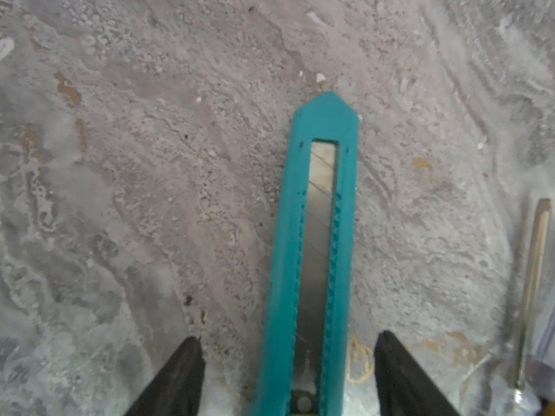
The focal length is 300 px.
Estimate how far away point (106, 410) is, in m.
0.10
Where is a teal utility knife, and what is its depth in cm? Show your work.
Pixel: (295, 409)
Edges: (271, 264), (349, 275)
Apparent size = √((349 − 271)² + (275 − 264)²) = 79 px
Physical size ≈ 2.7 cm
Distance from the camera = focal length × physical size / apparent size = 300 × 2.7 / 79 = 10.3 cm
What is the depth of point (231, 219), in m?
0.11
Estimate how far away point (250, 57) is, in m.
0.11
